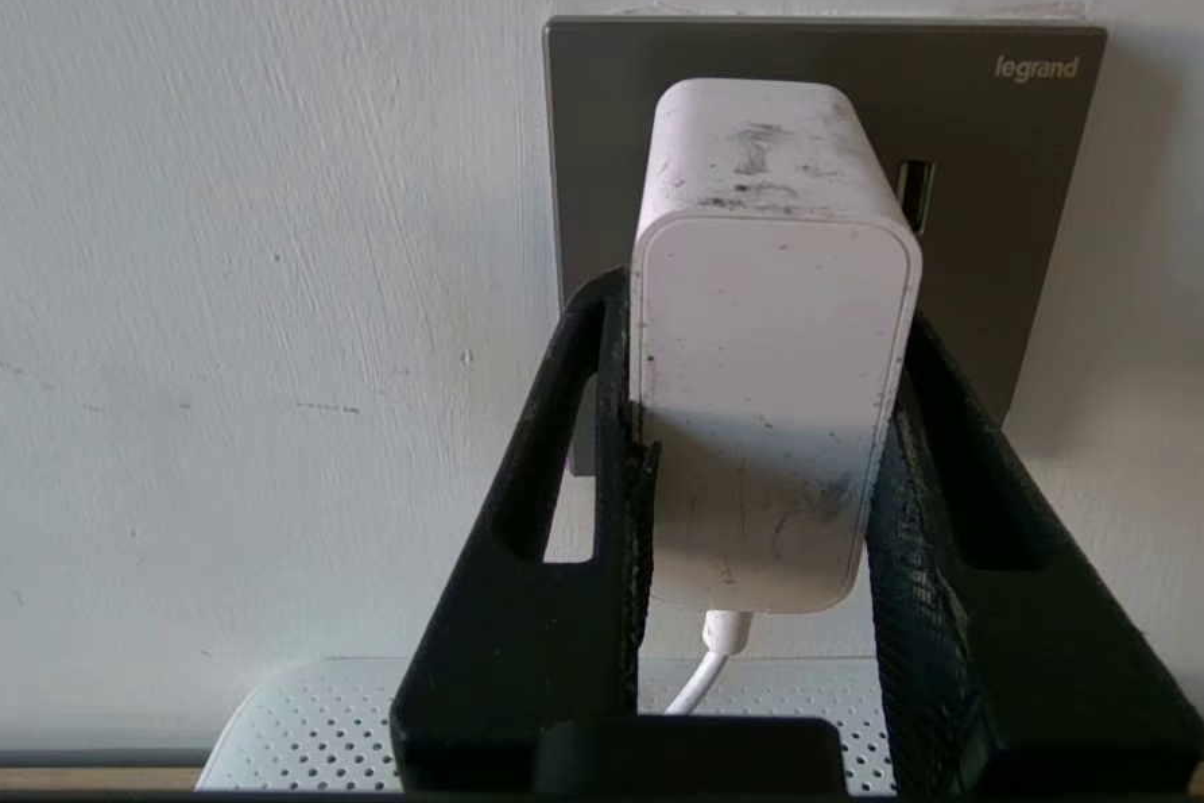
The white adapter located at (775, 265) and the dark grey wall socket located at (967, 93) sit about 7cm from each other.
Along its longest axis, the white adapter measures 7cm.
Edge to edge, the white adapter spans 3cm.
